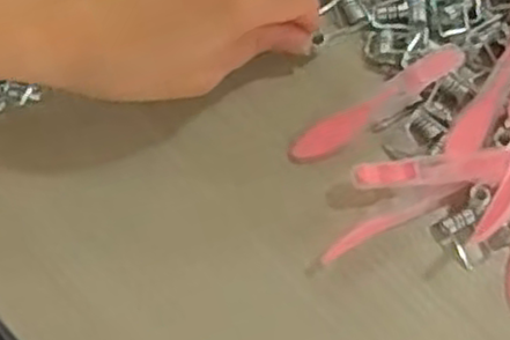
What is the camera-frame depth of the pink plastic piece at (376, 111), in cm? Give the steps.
Edges: (291, 159), (462, 52)
Actual size across the view ≈ 8.4 cm
Apparent size = sqrt((462 - 291)^2 + (159 - 52)^2) = 202 px
Focal length ≈ 820 px
Depth = focal length * actual size / apparent size = 820 * 8.4 / 202 = 34.1 cm
